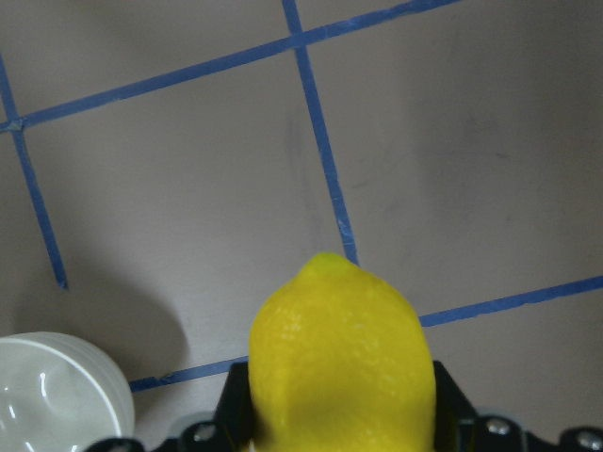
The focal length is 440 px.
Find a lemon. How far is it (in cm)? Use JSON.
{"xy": [342, 380], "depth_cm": 12.1}
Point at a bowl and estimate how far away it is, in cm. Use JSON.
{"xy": [66, 395], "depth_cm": 38.4}
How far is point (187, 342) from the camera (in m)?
0.37
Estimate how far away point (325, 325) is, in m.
0.13
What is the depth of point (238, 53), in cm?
33.8
